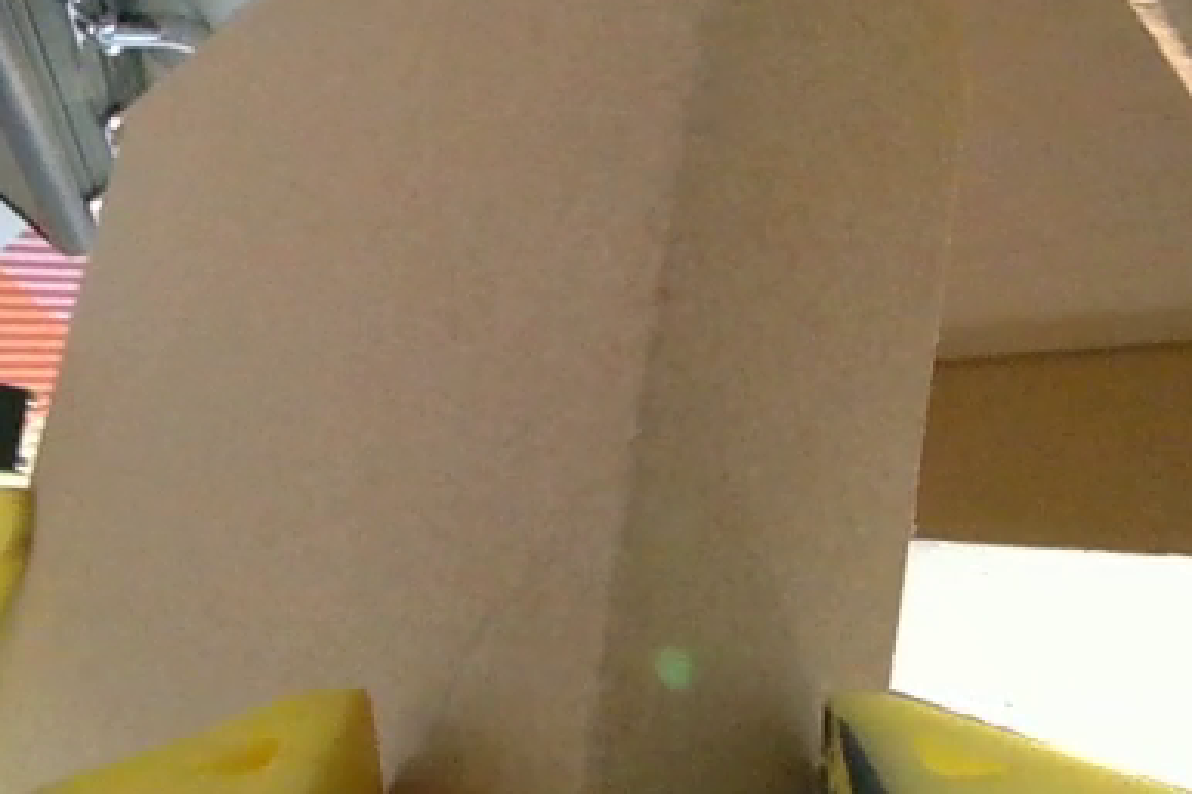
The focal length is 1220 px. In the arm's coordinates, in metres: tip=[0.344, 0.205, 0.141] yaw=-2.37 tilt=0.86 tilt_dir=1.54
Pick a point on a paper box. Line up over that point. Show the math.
Paper box: pixel (810, 38)
Spot straight below the gripper: (774, 529)
Offset right in the picture ≈ -0.021 m, ignoring height (the point only appears right of the landing spot because of the viewpoint)
Offset up in the picture ≈ 0.018 m
Picture right, in the arm's axes = (cos(yaw), sin(yaw)) = (cos(-2.37), sin(-2.37)) = (-0.717, -0.697)
Picture up, in the arm's axes = (-sin(yaw), cos(yaw)) = (0.697, -0.717)
Move = offset right × picture right + offset up × picture up = -0.021 × (-0.717, -0.697) + 0.018 × (0.697, -0.717) = (0.028, 0.002) m
Goal = tip + move = (0.344, 0.205) + (0.028, 0.002) = (0.372, 0.207) m
Length of the move = √(0.028² + 0.002²) = 0.028 m
Already lined up (within 0.02 m)? 0.028 ≥ 0.02, so no
